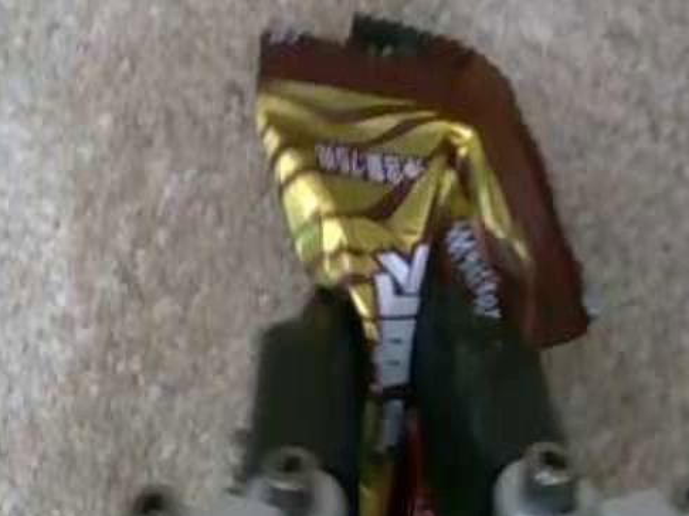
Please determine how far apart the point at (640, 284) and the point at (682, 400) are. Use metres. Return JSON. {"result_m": 0.016}
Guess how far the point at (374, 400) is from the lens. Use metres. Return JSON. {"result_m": 0.111}
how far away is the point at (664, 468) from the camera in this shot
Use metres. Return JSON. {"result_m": 0.118}
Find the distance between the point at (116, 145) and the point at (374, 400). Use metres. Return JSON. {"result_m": 0.067}
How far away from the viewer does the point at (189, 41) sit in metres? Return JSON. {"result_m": 0.134}
